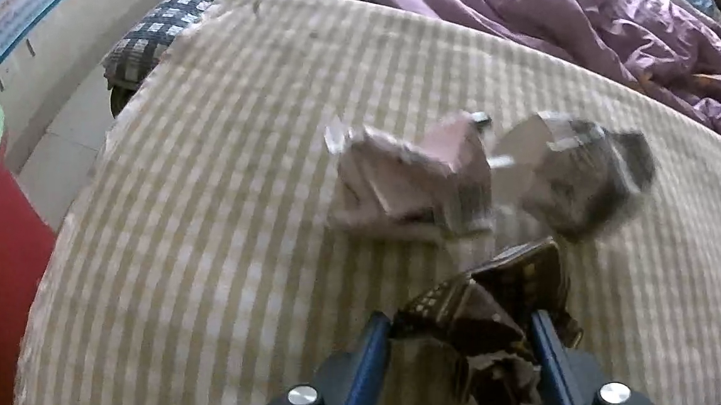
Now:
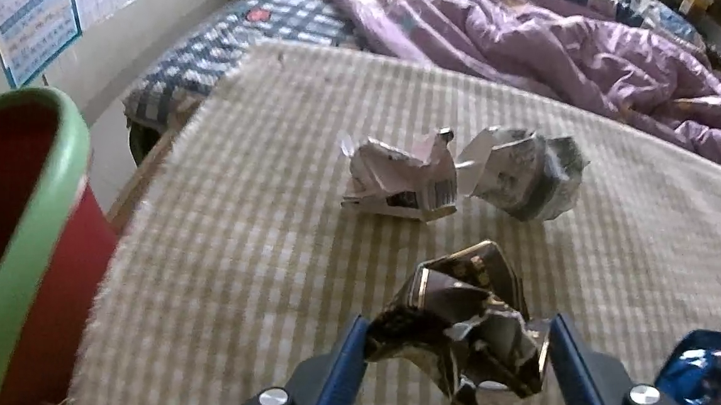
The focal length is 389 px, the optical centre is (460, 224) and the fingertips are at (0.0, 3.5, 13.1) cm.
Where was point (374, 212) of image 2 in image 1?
[374, 237]
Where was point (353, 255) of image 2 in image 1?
[343, 297]
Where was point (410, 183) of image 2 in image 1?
[427, 196]
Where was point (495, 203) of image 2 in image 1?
[541, 218]
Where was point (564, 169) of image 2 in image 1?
[632, 178]
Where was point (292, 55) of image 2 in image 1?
[271, 4]
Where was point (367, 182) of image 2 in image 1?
[363, 194]
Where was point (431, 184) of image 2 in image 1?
[455, 192]
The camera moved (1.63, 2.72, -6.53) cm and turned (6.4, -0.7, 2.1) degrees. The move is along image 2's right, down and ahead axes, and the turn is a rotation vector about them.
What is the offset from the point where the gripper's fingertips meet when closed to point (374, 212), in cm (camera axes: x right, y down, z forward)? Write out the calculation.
In image 1: (374, 237)
Lens distortion: small
Corrected for the turn = (374, 237) rotated by (-6.4, 0.7, -2.1) degrees = (379, 284)
Disparity in y = 284 − 212 = 72 px
Pixels from centre = 284 − 224 = 60 px
Depth = (focal length × move down − pixels from centre × move ahead) / disparity = (389 × 2.72 − 60 × (-6.53)) / 72 = (1058.08 − (-391.8)) / 72 = 1449.88 / 72 = 20.1 cm
Right of the camera = (x − centre x) × depth / focal length = (374 − 460) × 20.1 / 389 = -4.4 cm
Down from the camera = (y − centre y) × depth / focal length = (212 − 224) × 20.1 / 389 = -0.6 cm
Offset = (right, down, depth) − fingertips = (-4.4, -0.6, 20.1) − (0.0, 3.5, 13.1) = (-4.4, -4.1, 7.0) cm
Between the fingers? no
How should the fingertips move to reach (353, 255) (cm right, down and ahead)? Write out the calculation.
In image 1: (343, 297)
Lens distortion: small
Corrected for the turn = (343, 297) rotated by (-6.4, 0.7, -2.1) degrees = (349, 347)
Disparity in y = 347 − 255 = 92 px
Pixels from centre = 347 − 224 = 123 px
Depth = (focal length × move down − pixels from centre × move ahead) / disparity = (389 × 2.72 − 123 × (-6.53)) / 92 = (1058.08 − (-803.19)) / 92 = 1861.27 / 92 = 20.2 cm
Right of the camera ≈ -5.7 cm
Down from the camera ≈ 1.7 cm
Offset = (right, down, depth) − fingertips = (-5.7, 1.7, 20.2) − (0.0, 3.5, 13.1) = (-5.7, -1.8, 7.1) cm
Between the fingers? no
